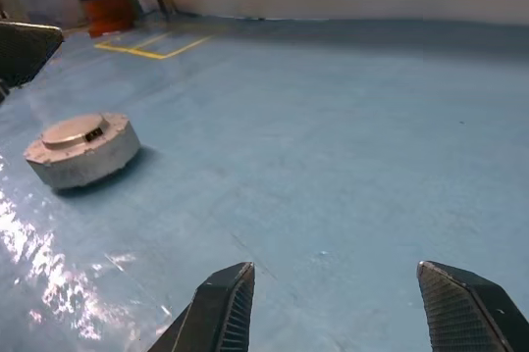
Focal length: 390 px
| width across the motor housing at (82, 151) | 0.098 m |
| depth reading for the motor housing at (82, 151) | 0.350 m |
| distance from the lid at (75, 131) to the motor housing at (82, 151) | 0.031 m |
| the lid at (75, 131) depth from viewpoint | 0.366 m |
